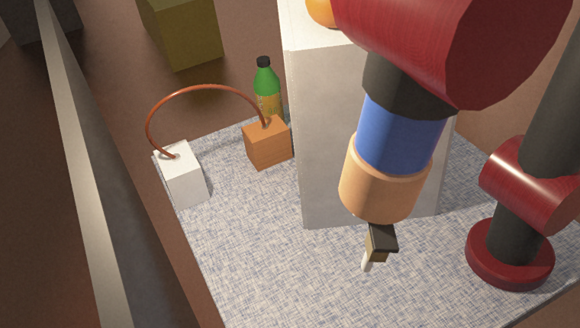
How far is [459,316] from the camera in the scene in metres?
0.723

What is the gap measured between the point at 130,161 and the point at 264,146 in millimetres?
1611

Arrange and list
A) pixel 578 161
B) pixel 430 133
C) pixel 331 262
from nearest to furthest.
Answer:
pixel 430 133
pixel 578 161
pixel 331 262

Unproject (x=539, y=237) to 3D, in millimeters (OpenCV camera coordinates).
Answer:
(379, 112, 691)

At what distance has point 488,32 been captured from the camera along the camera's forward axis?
25.2 cm

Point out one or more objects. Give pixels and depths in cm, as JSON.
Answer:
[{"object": "bottle", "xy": [268, 89], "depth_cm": 100.5}]

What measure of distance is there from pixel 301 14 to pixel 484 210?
0.513 meters

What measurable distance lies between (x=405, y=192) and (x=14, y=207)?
2333 millimetres

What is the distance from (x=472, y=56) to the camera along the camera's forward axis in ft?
0.843

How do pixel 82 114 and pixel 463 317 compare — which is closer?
pixel 82 114

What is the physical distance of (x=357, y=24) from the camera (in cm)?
30.9

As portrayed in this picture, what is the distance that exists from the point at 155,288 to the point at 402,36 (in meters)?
0.431

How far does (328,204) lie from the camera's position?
829mm

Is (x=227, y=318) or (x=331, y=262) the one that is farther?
(x=331, y=262)

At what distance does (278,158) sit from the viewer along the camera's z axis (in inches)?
39.68

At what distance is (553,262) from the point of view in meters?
0.741

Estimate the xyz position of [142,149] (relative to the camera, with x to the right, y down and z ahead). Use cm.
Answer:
(-80.2, -8.1, 243.8)

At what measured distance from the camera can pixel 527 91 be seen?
2.500 metres
